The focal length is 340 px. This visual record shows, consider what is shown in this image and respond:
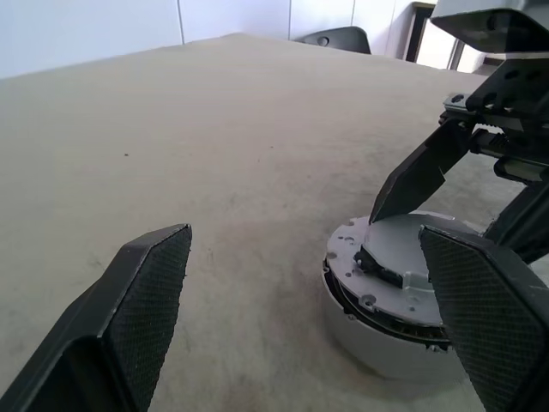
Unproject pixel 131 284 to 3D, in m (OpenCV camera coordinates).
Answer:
(-0.028, 0.015, 0.065)

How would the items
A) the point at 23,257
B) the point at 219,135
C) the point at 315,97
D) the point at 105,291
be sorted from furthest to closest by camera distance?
the point at 315,97
the point at 219,135
the point at 23,257
the point at 105,291

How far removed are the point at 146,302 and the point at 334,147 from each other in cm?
25.6

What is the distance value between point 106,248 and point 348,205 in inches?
6.00

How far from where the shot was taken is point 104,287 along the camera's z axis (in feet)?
0.21

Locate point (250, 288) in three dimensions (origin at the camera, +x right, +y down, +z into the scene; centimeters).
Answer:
(-1.2, 4.0, 17.0)

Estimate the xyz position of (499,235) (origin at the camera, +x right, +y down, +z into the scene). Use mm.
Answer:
(87, 10, 128)

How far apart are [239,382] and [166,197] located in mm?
140

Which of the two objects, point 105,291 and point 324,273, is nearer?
point 105,291

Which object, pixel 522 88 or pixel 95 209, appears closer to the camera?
pixel 522 88

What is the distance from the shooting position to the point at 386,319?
12.8cm

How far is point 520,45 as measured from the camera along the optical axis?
0.443 feet

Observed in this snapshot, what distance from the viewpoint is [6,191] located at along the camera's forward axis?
23.2 centimetres

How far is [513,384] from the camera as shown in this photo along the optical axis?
0.204 feet

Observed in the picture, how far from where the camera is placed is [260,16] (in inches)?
32.23

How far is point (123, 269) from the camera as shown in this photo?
69 mm

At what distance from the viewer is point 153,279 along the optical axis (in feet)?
0.24

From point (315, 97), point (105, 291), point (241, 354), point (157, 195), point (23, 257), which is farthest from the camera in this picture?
point (315, 97)

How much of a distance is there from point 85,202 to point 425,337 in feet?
0.71

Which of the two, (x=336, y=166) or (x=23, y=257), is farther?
(x=336, y=166)

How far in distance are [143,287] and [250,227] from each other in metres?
0.14

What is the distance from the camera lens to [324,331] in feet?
0.49

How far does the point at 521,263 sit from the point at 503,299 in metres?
0.01
